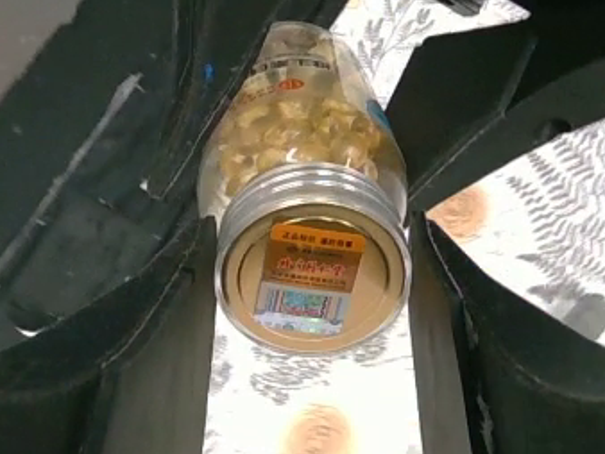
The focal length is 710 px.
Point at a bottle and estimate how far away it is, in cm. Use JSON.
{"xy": [305, 170], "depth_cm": 14.2}
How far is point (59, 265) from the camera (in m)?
0.364
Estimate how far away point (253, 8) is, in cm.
14.4
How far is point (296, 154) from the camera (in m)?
0.152
